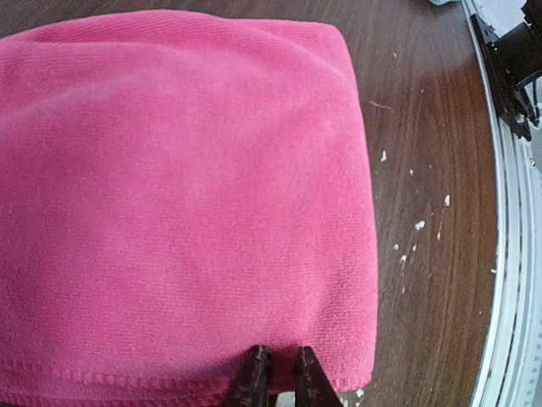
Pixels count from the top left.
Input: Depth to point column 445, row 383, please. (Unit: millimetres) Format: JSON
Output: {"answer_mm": 125}
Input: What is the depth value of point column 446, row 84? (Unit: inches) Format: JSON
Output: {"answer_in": 7.3}
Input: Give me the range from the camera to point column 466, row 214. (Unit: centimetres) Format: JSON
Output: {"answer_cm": 15.6}
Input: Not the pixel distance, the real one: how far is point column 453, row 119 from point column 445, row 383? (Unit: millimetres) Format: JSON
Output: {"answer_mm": 177}
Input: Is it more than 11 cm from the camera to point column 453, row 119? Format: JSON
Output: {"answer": true}
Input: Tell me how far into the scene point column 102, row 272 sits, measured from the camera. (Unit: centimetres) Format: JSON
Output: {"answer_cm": 7.7}
